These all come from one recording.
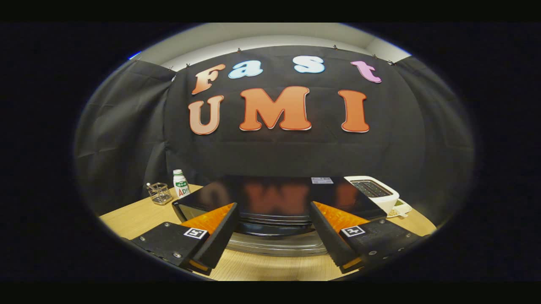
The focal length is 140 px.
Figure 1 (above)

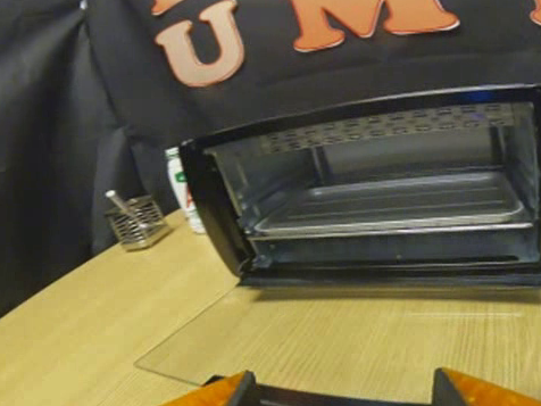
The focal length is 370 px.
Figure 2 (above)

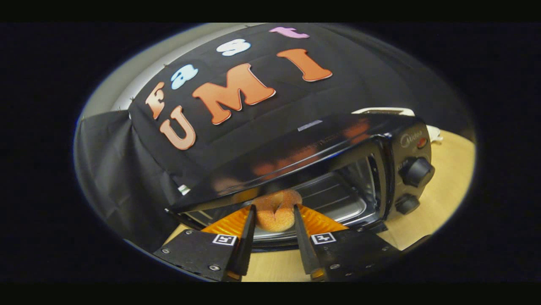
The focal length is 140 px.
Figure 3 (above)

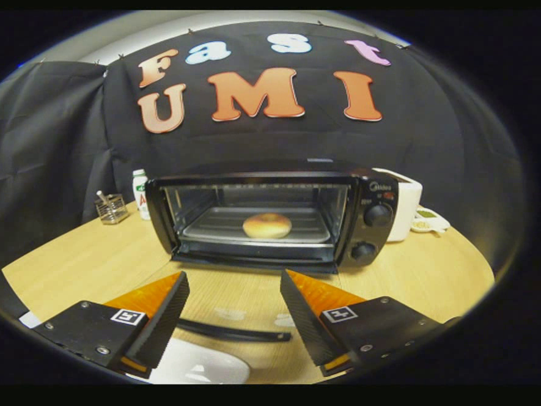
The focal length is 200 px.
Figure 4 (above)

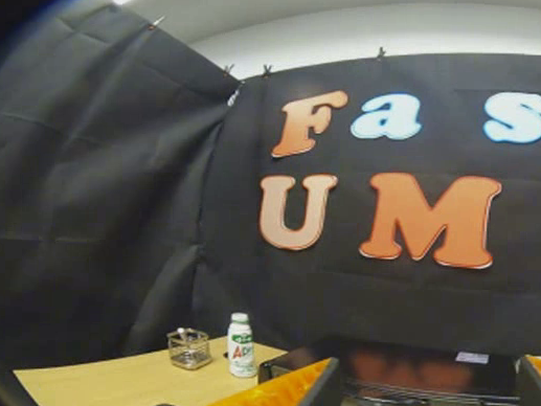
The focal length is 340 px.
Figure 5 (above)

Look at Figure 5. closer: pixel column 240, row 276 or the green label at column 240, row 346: green label at column 240, row 346
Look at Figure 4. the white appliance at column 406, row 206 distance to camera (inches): 13
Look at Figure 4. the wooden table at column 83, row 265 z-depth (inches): 10
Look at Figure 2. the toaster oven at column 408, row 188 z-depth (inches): 15
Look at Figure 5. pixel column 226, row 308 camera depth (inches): 46
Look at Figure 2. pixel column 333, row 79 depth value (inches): 30
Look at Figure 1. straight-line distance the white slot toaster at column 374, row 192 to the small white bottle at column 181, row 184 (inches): 24
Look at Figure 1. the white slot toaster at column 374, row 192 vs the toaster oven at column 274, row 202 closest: toaster oven
